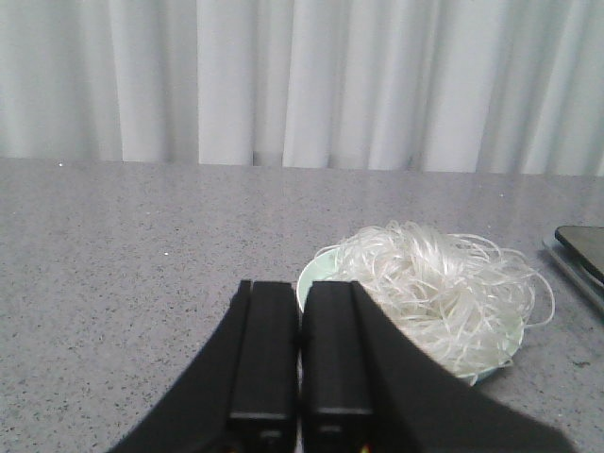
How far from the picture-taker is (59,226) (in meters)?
0.518

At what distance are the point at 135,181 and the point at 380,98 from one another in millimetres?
383

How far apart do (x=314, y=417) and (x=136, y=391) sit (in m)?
0.278

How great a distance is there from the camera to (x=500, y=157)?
0.795m

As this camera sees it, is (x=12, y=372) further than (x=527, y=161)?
No

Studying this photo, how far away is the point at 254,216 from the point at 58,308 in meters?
0.240

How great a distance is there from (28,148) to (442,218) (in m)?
0.620

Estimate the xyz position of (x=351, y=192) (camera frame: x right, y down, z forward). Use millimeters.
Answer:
(69, -19, 656)

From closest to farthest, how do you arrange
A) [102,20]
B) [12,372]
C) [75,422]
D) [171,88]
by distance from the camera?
[75,422] → [12,372] → [102,20] → [171,88]

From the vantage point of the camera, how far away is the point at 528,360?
36.0 centimetres

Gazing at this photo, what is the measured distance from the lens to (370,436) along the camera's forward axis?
77 millimetres

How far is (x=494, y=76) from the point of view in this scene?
70.4 cm

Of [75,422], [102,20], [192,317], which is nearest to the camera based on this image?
[75,422]

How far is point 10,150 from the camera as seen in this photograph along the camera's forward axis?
0.719 m

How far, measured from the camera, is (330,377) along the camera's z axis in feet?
0.268

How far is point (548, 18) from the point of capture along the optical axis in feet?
2.298

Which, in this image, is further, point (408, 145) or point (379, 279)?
point (408, 145)

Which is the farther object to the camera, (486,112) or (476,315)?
(486,112)

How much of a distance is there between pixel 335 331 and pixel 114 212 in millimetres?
516

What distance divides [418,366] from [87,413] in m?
0.286

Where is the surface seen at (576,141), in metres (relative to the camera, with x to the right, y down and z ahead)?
(0.467, -0.110, 0.797)

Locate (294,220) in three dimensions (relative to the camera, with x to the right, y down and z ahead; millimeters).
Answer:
(-10, 18, 563)

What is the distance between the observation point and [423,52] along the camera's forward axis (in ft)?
2.320
